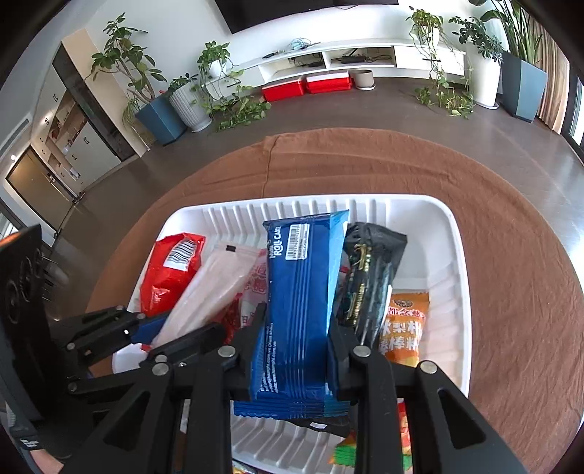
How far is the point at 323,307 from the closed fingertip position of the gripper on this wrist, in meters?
0.039

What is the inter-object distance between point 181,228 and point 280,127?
4.363 feet

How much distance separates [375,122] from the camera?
1058mm

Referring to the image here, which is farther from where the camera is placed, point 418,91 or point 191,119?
point 191,119

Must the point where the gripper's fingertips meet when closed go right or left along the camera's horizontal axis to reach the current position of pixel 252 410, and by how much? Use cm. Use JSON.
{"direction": "left", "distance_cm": 2.1}

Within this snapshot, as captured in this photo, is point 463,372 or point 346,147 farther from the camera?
point 346,147

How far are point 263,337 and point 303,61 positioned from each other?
2.015m

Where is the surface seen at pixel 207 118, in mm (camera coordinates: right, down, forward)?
(-789, -1243, 1699)

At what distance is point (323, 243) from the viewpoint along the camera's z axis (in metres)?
0.109

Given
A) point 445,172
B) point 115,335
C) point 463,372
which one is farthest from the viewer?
point 445,172

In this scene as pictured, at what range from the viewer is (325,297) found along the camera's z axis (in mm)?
96

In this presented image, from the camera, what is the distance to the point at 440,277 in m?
0.120

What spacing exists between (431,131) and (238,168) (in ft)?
3.872

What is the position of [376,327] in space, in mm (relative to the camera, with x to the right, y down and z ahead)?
(42, 38, 103)

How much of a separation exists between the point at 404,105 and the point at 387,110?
0.161 meters

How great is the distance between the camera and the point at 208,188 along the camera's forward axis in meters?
0.268

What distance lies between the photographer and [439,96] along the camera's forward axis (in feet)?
3.162

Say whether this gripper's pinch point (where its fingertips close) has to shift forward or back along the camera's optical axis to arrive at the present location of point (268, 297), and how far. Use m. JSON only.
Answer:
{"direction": "back", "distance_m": 0.026}

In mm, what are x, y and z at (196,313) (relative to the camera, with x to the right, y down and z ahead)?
(-62, 39, 132)

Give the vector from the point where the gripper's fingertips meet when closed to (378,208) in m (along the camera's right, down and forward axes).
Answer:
(0.063, -0.069, 0.026)

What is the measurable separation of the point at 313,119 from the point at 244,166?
48.93 inches

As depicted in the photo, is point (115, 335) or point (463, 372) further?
point (115, 335)

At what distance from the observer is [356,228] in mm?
134

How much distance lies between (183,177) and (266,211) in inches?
58.68

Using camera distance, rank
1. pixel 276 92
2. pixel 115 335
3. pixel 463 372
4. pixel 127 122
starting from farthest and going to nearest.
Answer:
pixel 127 122 > pixel 276 92 > pixel 115 335 > pixel 463 372

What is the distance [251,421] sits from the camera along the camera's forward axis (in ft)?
0.382

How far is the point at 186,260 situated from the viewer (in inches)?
6.34
